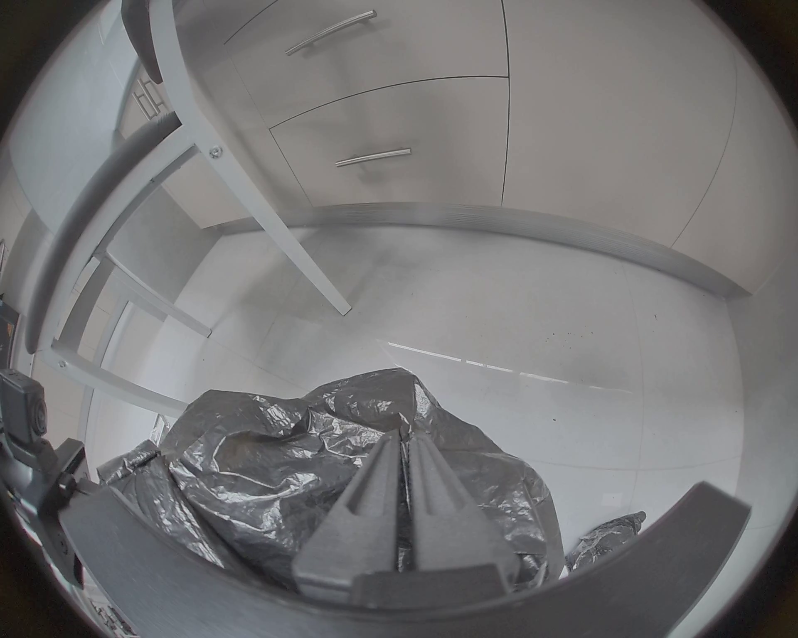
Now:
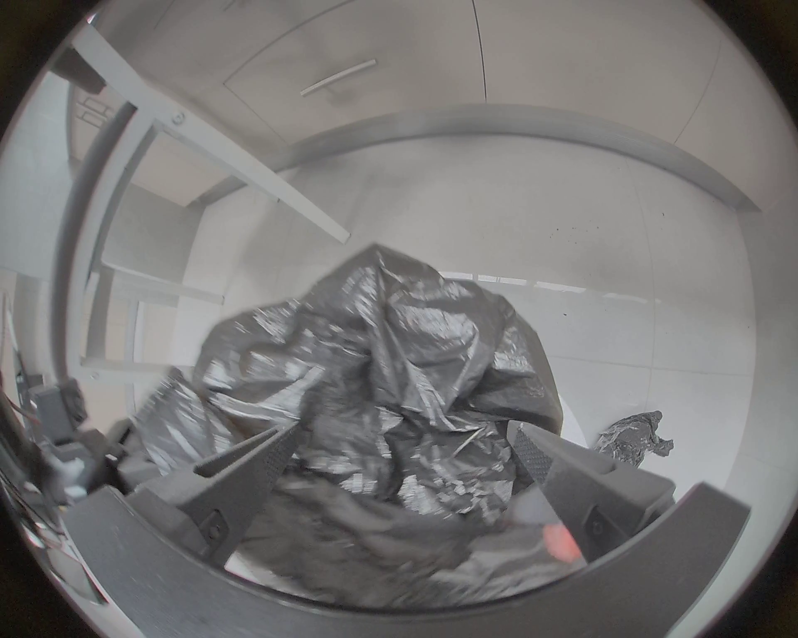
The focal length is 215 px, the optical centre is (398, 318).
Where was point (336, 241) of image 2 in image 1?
[335, 311]
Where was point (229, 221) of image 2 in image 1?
[239, 259]
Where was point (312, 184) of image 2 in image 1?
[326, 248]
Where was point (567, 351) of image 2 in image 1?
[553, 456]
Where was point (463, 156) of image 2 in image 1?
[471, 252]
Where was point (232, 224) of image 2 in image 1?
[240, 262]
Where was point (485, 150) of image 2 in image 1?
[492, 249]
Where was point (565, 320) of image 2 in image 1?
[554, 425]
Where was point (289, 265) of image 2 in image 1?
[285, 321]
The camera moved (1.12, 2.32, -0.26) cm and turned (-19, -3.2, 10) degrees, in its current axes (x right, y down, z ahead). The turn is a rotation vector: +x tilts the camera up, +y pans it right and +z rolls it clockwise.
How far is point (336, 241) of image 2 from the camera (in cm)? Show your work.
Match in image 1: (335, 311)
Lens distortion: small
Corrected for the turn = (335, 311) rotated by (19, 3.2, -10) degrees = (338, 248)
Parallax in y = 248 − 241 = 7 px, too small to triangulate
Estimated depth ≈ 44.4 cm
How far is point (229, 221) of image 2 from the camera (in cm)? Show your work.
Match in image 1: (239, 259)
Lens distortion: too large to triangulate
Estimated depth ≈ 64.0 cm
